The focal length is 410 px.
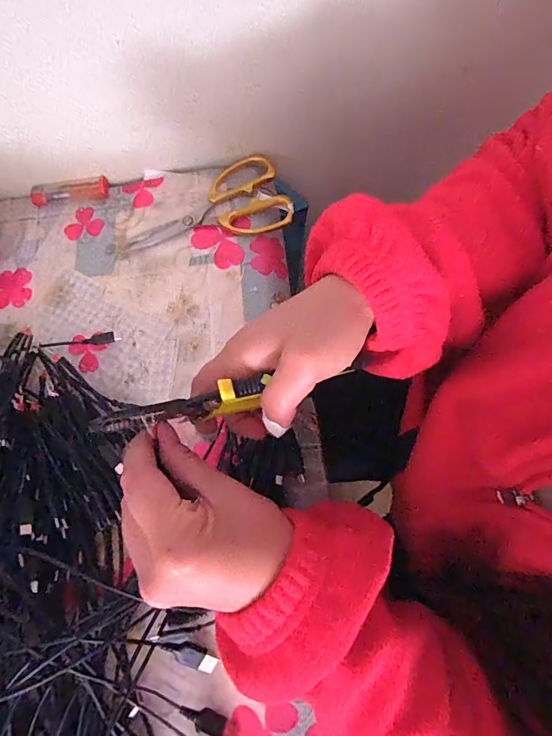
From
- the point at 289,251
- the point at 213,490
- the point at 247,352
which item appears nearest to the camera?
the point at 213,490

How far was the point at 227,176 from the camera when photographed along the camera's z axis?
447mm

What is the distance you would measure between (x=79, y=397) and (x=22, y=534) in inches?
4.57

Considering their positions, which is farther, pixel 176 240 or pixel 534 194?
pixel 176 240

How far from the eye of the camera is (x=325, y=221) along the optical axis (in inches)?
10.95

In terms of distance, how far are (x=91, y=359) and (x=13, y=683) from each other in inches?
9.96

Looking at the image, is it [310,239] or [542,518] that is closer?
[542,518]

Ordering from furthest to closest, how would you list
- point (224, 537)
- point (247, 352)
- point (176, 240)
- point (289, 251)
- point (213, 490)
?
point (289, 251), point (176, 240), point (247, 352), point (213, 490), point (224, 537)

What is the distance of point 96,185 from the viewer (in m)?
0.459

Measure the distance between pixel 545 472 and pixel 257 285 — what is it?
29.2cm

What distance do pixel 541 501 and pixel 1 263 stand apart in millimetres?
529

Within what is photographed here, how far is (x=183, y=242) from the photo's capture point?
435 millimetres

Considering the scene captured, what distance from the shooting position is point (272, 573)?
0.201 metres

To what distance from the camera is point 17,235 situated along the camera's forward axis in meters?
0.453

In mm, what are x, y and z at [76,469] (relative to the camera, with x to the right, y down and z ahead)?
(-164, 83, 339)

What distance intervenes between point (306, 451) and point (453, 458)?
126mm

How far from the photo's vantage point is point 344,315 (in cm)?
23.4

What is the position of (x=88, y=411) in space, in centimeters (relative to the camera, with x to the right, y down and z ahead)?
(-16.5, 3.9, 36.4)

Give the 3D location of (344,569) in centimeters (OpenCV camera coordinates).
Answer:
(3.4, 10.2, 20.8)

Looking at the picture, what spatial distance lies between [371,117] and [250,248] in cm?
21.7

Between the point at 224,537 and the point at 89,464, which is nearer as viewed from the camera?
the point at 224,537

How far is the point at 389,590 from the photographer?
282mm

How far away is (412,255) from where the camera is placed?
22.6 centimetres
